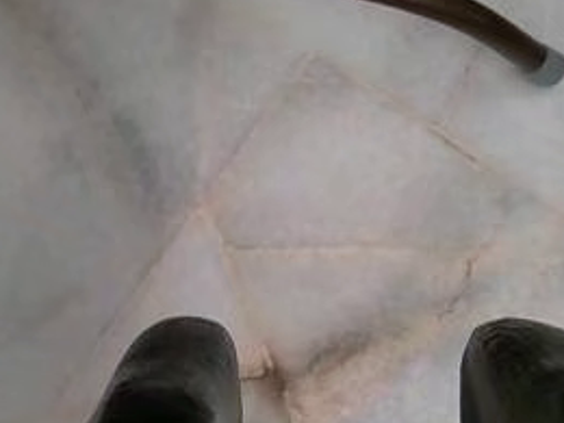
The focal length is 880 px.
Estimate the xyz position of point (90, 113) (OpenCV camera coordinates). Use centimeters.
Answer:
(-15.1, -7.6, 68.5)

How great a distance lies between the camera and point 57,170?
0.68 meters

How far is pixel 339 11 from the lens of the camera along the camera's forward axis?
2.286 ft

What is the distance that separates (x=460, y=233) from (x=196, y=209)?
0.20 meters

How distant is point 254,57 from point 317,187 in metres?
0.11

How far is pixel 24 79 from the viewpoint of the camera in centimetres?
69.2

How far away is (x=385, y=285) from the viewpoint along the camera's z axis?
651 millimetres

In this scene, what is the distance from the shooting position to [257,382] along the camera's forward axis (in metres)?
0.64

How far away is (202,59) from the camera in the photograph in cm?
69.1

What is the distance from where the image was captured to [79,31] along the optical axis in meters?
0.70

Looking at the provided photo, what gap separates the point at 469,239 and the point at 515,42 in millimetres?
143

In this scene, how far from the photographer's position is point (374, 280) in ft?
2.14

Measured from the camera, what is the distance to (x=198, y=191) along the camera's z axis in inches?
26.35

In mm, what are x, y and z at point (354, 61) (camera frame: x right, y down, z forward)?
(54, -113, 688)

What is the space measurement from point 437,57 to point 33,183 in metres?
0.33

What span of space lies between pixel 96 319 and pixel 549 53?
0.39 meters

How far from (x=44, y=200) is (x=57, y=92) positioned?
0.09 meters

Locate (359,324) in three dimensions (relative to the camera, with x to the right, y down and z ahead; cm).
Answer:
(5.6, 8.4, 64.5)
